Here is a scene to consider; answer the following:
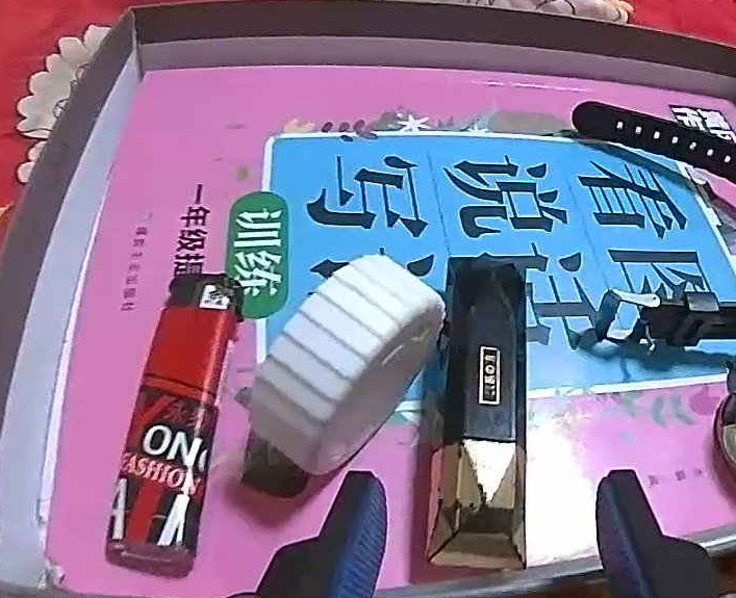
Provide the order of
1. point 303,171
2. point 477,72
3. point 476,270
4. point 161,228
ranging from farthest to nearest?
point 477,72
point 303,171
point 161,228
point 476,270

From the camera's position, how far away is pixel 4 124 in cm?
23.1

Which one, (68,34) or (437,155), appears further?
(68,34)

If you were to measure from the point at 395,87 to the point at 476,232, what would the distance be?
87 mm

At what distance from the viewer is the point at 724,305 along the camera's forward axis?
0.547 feet

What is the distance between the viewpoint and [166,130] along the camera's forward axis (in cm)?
23.4

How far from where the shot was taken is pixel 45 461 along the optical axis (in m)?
0.153

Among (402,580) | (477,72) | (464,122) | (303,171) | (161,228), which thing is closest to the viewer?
(402,580)

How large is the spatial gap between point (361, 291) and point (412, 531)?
6.3cm

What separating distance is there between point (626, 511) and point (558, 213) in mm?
139

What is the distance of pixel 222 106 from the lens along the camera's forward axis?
0.803 ft

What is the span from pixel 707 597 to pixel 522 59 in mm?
250

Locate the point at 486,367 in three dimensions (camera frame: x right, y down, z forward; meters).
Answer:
(0.028, 0.017, 0.151)

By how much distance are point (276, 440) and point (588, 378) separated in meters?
0.093

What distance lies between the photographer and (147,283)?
0.623 ft

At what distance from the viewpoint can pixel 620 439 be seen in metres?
0.165

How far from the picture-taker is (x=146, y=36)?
0.251 m

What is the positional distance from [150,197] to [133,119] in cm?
4.8

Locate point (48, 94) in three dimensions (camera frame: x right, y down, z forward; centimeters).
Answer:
(-14.1, -8.7, 24.2)

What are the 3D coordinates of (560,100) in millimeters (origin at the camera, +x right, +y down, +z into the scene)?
(82, -89, 263)

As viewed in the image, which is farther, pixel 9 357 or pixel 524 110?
pixel 524 110

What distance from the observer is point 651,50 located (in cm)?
26.8

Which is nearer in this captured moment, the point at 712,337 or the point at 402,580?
the point at 402,580
